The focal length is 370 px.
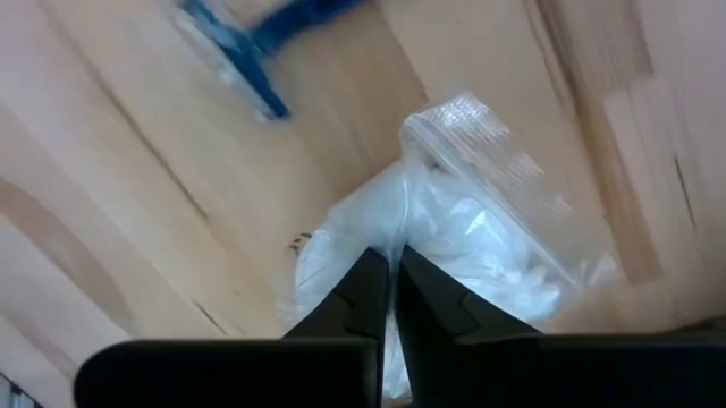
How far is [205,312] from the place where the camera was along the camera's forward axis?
16.3 centimetres

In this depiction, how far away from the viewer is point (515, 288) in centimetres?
11.9

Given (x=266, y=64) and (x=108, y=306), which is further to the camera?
(x=108, y=306)

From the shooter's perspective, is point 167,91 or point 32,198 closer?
point 167,91

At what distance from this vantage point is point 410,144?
0.114 meters

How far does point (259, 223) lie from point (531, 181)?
0.095 metres

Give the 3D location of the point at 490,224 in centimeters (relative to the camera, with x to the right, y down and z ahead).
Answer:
(4.0, 0.7, 11.4)

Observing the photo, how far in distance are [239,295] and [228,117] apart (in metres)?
0.076

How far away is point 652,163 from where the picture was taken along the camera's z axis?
109 mm

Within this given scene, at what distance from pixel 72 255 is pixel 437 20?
176 mm

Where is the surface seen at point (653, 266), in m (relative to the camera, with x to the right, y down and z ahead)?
(0.098, 0.022, 0.122)

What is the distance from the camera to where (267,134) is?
0.403ft

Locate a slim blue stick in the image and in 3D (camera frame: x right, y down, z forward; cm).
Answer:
[244,47], at (-3.5, -4.6, 11.1)

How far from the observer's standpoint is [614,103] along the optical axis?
10.4 cm

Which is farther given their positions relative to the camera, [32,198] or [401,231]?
[32,198]

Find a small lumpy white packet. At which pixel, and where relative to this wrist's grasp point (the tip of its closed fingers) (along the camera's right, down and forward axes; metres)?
(465, 231), offset (0.021, -0.009, 0.002)

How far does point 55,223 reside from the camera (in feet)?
0.505

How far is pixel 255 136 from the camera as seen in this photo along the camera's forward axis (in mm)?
124

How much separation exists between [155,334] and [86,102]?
0.358 feet
